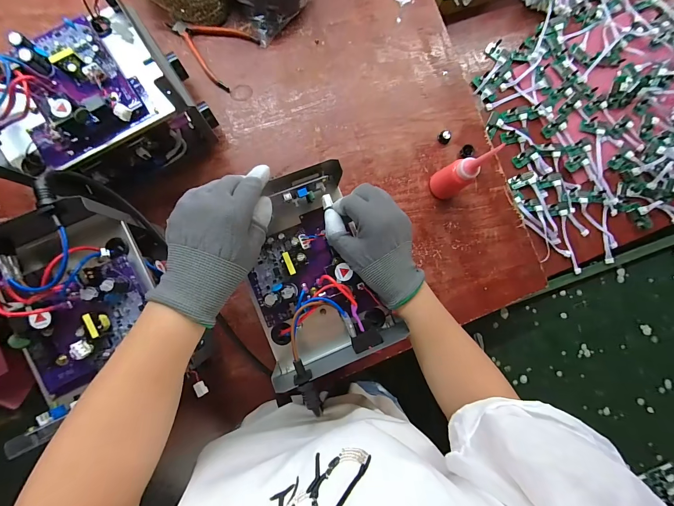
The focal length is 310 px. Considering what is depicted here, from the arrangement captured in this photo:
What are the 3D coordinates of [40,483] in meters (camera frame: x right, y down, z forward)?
(-0.219, 0.170, 0.230)

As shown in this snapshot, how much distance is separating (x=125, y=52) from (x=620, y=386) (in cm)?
105.5

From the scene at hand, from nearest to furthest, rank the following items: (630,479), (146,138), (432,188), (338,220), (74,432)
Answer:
(630,479)
(74,432)
(338,220)
(146,138)
(432,188)

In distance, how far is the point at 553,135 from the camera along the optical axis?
0.662 m

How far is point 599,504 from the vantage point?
17.2 centimetres

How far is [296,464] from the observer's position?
0.861ft

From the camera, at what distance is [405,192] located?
0.537m

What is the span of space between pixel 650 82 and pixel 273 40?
79.1 centimetres

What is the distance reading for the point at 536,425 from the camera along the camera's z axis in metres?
0.232

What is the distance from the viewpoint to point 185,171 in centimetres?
49.9

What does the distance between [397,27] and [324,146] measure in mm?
257

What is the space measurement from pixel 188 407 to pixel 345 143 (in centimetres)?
45.8

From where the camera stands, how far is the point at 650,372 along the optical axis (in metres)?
0.659

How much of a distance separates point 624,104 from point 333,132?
25.00 inches

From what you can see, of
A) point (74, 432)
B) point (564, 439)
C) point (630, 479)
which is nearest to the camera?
point (630, 479)

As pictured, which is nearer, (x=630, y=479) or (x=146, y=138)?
(x=630, y=479)

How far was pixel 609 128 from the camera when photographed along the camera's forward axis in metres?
0.657

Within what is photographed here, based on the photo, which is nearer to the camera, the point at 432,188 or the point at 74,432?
the point at 74,432

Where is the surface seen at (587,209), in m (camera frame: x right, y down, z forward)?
(0.521, -0.090, 0.647)

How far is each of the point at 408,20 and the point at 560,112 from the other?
1.238ft

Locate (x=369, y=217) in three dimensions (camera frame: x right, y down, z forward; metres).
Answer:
(0.032, -0.036, 0.313)

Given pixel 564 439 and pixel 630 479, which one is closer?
pixel 630 479

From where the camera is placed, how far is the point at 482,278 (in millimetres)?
539
